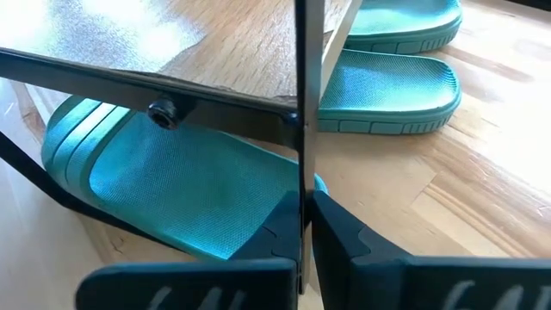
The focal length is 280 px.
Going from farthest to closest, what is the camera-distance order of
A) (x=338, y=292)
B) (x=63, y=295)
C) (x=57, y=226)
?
(x=57, y=226) → (x=63, y=295) → (x=338, y=292)

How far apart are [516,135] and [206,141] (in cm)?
25.1

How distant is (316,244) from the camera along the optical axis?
0.086m

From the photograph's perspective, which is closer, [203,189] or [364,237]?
[364,237]

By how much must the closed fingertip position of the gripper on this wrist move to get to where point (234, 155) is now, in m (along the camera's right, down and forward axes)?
(-0.044, -0.019, 0.103)

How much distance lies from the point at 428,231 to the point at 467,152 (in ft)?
0.262

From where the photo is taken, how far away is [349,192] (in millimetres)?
209

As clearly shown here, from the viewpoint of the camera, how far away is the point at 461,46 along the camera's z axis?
0.975 feet

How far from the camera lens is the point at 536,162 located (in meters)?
0.209

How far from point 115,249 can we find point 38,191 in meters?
0.102

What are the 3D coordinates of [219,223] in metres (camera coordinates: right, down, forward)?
(-0.039, 0.045, 0.185)

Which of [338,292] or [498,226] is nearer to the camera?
[338,292]

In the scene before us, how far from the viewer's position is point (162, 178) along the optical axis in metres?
0.202

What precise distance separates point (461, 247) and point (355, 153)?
9.7 centimetres

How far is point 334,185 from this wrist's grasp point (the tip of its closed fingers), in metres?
0.109

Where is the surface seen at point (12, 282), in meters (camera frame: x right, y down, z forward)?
(-0.185, 0.088, 0.192)

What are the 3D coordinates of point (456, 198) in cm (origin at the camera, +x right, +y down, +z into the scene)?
(12.8, 3.1, 19.8)

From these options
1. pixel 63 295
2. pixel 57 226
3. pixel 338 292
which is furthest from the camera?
pixel 57 226

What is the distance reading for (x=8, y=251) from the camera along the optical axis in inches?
8.11

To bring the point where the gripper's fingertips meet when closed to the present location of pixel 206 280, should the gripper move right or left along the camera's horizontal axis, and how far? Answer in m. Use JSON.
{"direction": "left", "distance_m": 0.020}

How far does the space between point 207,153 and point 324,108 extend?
9.9cm

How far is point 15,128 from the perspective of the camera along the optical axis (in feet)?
0.933

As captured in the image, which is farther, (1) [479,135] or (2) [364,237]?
(1) [479,135]

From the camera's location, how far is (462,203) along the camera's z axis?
0.196 metres

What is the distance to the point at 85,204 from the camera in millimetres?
214

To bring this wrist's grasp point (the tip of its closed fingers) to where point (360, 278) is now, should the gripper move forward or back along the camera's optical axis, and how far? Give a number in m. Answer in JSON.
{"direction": "back", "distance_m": 0.057}

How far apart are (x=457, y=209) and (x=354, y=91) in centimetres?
11.9
